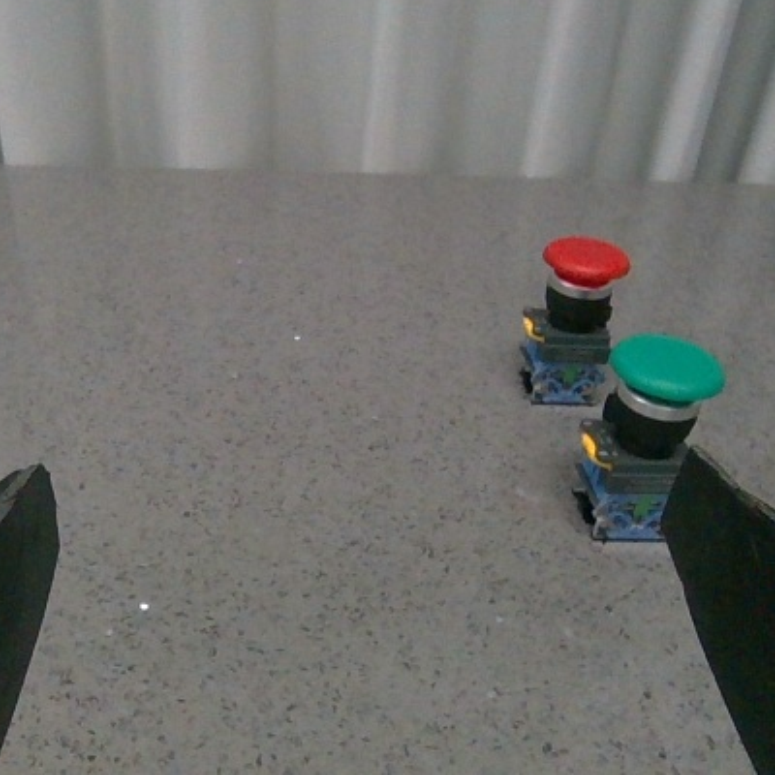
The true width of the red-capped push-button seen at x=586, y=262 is 1.4 in.
